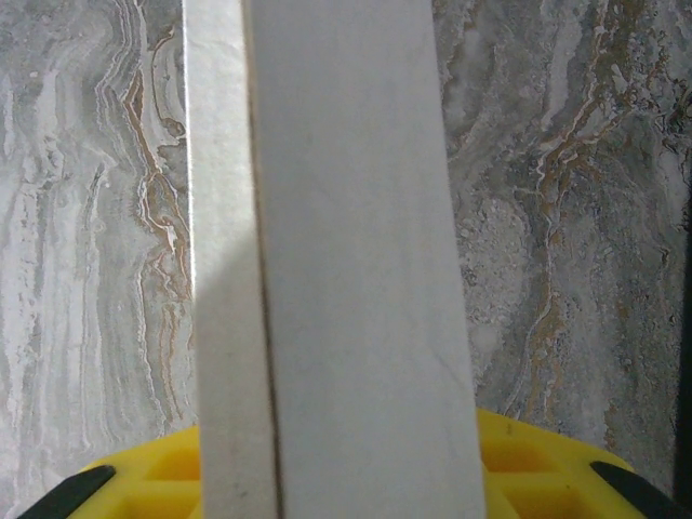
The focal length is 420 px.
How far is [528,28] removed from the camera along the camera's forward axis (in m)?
0.216

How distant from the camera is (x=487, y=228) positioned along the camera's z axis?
195 millimetres

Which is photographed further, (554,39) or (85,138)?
(554,39)

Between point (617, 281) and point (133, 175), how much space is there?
226mm

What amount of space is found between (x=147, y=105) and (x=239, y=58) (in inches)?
5.53

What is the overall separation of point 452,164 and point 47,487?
0.205 m

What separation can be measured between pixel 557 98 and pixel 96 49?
0.703 ft

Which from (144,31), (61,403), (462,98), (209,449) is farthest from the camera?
(462,98)

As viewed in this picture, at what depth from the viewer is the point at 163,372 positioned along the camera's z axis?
0.527 feet

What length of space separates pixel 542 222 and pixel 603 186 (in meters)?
0.042

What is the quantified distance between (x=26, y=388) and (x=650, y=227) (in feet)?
0.933

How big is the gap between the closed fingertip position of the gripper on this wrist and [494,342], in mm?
115

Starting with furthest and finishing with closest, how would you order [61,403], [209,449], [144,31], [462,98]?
1. [462,98]
2. [144,31]
3. [61,403]
4. [209,449]

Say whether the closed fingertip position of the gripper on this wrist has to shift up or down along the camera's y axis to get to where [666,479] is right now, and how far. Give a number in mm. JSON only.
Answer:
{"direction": "down", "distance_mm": 66}

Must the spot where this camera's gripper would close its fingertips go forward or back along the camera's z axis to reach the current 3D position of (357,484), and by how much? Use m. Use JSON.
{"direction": "back", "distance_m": 0.043}

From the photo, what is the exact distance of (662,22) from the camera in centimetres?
23.4

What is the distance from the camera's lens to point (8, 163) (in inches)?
6.32

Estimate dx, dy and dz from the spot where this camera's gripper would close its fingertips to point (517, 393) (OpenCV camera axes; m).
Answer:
(0.075, 0.024, 0.093)

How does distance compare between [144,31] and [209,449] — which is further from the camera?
[144,31]

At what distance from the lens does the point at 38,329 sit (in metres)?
0.155

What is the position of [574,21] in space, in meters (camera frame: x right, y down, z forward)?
(0.121, -0.127, 0.222)

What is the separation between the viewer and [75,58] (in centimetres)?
17.1

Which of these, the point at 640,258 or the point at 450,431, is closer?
the point at 450,431

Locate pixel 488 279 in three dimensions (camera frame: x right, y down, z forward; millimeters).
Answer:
(64, 9, 192)

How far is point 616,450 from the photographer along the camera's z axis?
0.630 feet

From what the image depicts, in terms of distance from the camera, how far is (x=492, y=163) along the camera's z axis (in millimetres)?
201

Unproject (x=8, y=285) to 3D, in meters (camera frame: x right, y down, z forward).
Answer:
(-0.126, 0.010, 0.155)
